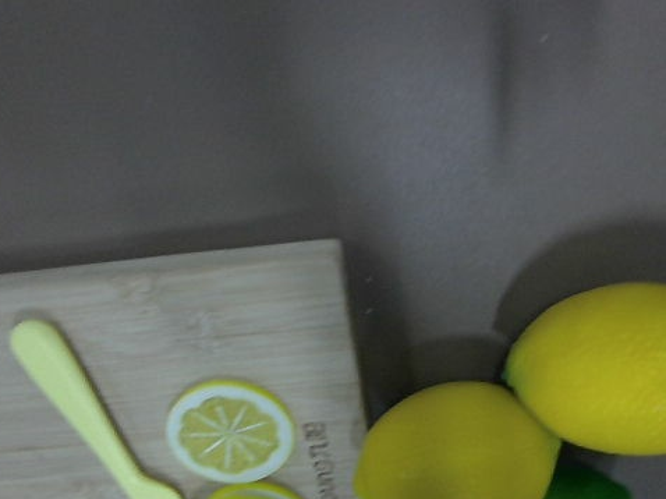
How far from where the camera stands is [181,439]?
29.9 centimetres

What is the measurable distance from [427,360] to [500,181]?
0.299ft

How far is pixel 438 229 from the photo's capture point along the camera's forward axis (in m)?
0.266

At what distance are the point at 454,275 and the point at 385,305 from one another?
0.034 meters

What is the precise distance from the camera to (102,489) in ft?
1.064

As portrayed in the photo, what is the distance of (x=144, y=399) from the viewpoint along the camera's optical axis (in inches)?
11.65

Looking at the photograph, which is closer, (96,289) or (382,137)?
(382,137)

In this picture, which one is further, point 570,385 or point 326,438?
point 326,438

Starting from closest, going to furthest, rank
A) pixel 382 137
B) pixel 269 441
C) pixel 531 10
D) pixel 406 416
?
pixel 531 10 < pixel 382 137 < pixel 406 416 < pixel 269 441

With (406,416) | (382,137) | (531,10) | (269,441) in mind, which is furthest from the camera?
(269,441)

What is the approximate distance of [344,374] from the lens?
281 millimetres

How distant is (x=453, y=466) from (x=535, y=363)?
5.2cm

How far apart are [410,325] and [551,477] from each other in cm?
8.7

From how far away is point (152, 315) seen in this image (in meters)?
0.276

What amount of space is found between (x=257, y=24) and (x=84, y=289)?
130 millimetres

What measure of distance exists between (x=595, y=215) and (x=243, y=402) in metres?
0.170

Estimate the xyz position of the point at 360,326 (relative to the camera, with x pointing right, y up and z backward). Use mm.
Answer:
(12, -35, -290)

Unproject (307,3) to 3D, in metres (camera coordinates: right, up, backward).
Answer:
(-0.009, 0.088, -0.231)

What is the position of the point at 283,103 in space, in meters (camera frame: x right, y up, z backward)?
(-0.019, 0.056, -0.248)

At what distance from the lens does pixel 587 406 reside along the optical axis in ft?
0.761

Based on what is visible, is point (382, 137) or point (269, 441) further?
point (269, 441)

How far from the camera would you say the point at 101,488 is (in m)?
0.324

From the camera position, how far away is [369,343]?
29.4cm
